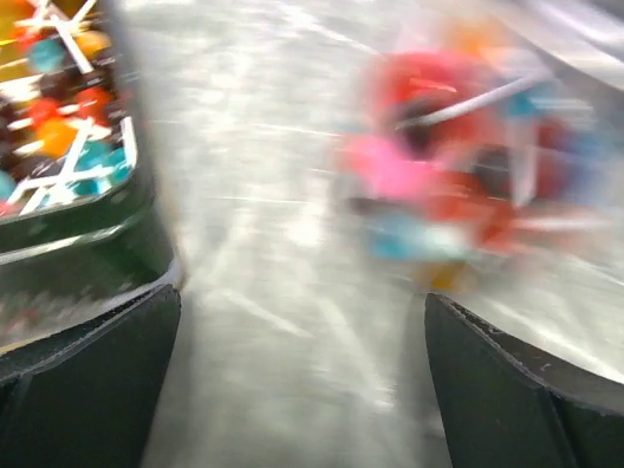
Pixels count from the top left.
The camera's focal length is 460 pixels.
Query: How far back from the lens is the spot at (205, 89)? Measure in cm.
Result: 22.5
Query: Estimate the camera's range to the spot at (32, 13). Measure in cm.
Result: 22.8
Query: Tell me how much more distant the spot at (589, 249) is than the spot at (192, 333). Measure in cm.
Result: 2.4
Query: Please determine whether the spot at (550, 330) is closer to the camera than the spot at (428, 435). Reply YES or NO.
Result: NO
